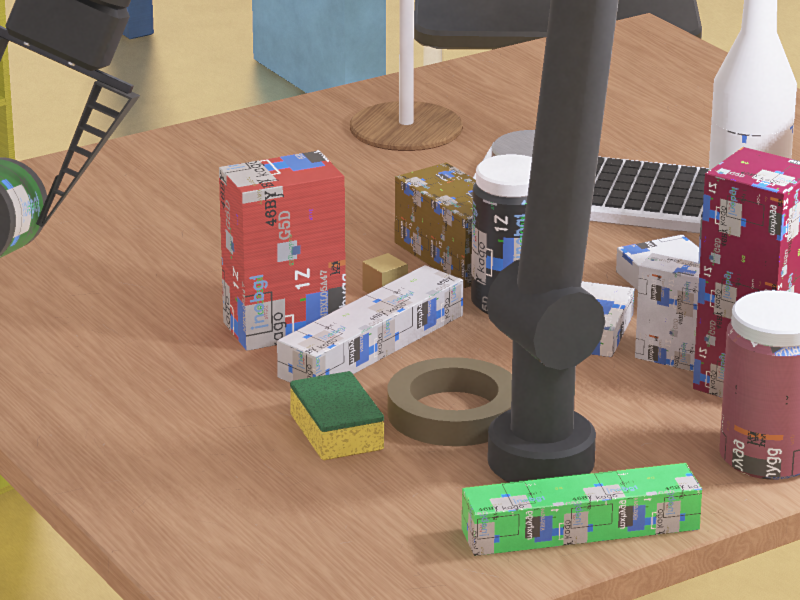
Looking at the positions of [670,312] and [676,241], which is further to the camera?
[676,241]

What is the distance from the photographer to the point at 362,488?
2250mm

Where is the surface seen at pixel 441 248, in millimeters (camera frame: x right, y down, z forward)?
(39, -48, 2593)

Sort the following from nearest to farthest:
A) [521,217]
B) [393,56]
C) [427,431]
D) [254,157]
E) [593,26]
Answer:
1. [593,26]
2. [427,431]
3. [521,217]
4. [254,157]
5. [393,56]

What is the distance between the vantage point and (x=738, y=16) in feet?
18.076

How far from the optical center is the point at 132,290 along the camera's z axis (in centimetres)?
257.2

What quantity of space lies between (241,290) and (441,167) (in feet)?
0.976

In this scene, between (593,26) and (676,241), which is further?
(676,241)

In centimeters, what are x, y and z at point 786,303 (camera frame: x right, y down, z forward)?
(31.5, 0.3, 224.5)

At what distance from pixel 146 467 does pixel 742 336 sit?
0.501 meters

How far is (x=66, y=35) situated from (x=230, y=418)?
55.4 centimetres

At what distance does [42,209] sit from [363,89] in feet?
3.669

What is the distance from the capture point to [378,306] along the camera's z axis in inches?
96.86

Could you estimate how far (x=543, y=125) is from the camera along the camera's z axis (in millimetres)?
2141

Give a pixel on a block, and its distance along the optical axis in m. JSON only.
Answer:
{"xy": [381, 272], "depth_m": 2.539}

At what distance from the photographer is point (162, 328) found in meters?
2.503

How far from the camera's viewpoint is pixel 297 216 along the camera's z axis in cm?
242.6

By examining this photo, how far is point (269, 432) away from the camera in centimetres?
233.3
